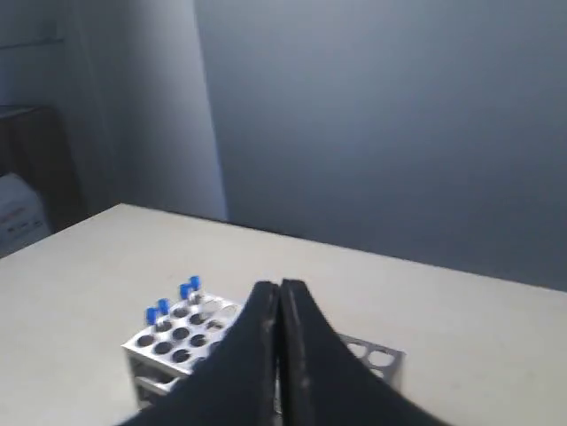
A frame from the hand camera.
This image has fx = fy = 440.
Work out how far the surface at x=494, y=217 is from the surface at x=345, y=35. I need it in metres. 0.463 m
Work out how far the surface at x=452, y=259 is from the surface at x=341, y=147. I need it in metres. 0.340 m
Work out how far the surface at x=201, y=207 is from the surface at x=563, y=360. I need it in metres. 1.106 m
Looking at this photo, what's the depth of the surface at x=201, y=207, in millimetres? 1421 mm
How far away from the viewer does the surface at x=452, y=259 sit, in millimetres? 940 mm
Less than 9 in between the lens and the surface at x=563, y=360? no
